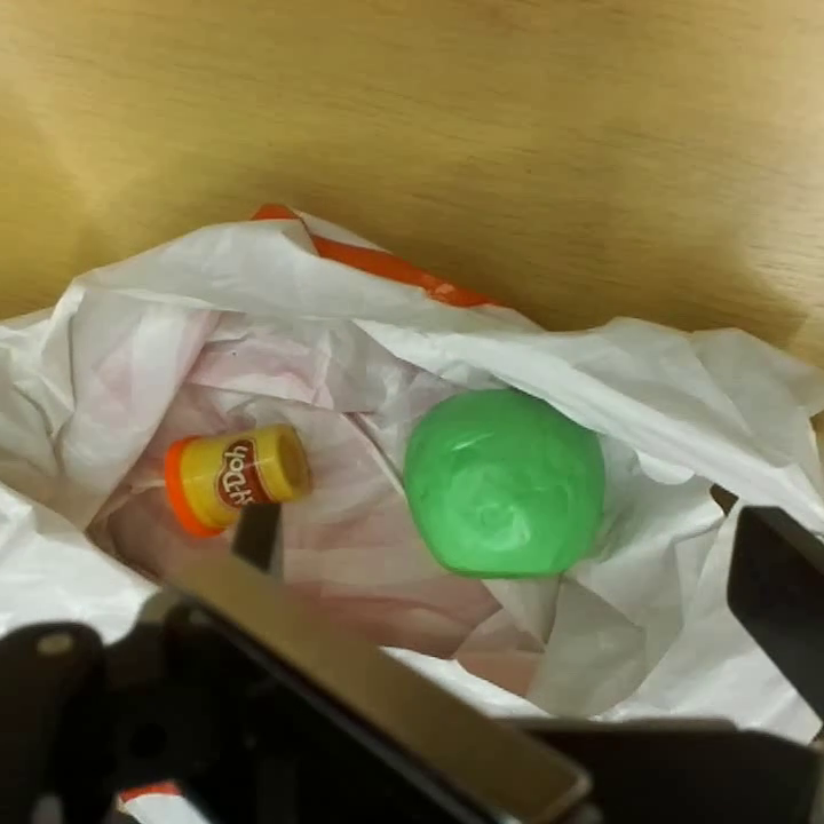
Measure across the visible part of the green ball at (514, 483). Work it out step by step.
Real span ≈ 7.4 cm
Edge pixels: (406, 488), (604, 479)
Apparent span = √((604 − 406)² + (488 − 479)²) = 198 px
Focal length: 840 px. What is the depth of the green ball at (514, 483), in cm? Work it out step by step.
Distance = focal length × real span ÷ apparent span = 840 × 7.4 ÷ 198 = 31.4 cm
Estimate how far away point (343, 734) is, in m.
0.085
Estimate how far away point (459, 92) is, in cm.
31.7
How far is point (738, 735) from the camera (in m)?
0.093
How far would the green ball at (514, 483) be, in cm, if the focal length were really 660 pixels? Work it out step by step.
Distance = focal length × real span ÷ apparent span = 660 × 7.4 ÷ 198 = 24.7 cm
